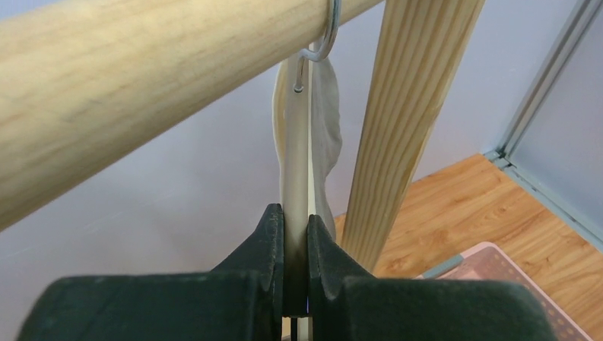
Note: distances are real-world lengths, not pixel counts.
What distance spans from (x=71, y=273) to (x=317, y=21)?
1.832 ft

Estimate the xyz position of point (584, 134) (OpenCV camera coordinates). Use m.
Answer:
(0.576, -0.073, 0.661)

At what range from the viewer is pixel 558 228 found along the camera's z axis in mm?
654

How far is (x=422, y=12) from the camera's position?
17.3cm

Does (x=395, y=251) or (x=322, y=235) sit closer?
(x=322, y=235)

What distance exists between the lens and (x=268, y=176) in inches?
20.79

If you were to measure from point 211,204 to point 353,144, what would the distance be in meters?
0.26

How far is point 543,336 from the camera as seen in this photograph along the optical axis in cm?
3.0

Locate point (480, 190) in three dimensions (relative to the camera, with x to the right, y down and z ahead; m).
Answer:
(0.401, 0.045, 0.730)

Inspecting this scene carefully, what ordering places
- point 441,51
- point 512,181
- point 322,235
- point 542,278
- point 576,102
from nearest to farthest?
point 322,235
point 441,51
point 542,278
point 576,102
point 512,181

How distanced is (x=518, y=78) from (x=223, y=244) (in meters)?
0.67

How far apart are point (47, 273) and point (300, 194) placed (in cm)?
50.8

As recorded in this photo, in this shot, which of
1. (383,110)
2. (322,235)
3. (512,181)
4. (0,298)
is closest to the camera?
(322,235)

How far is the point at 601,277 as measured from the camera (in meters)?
0.58

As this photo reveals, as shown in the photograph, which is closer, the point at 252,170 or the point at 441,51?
the point at 441,51

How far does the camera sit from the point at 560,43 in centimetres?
62.5

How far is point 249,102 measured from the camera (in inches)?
16.51

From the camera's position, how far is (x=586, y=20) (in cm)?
58.6

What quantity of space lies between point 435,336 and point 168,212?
19.69 inches

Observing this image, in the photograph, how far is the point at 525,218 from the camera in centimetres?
67.4

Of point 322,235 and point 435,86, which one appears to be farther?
point 435,86

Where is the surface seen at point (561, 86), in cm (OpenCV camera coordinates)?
(53.4, -17.3, 66.9)

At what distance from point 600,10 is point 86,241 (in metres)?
0.91
